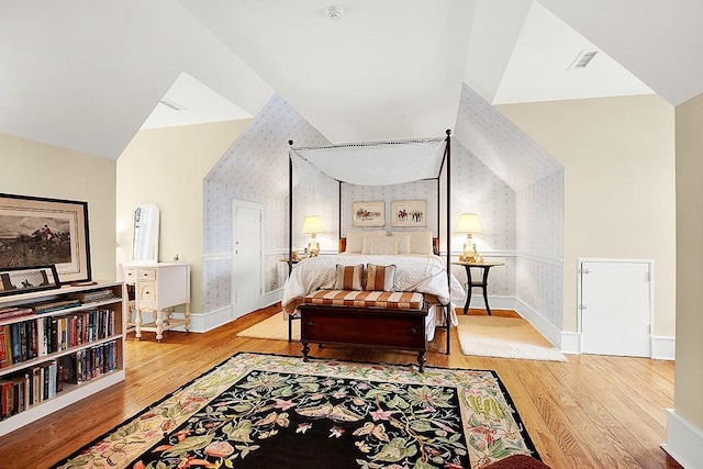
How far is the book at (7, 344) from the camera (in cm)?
222.5
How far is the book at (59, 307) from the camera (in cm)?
255.9
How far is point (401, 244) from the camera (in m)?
5.789
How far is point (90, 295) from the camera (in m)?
2.835
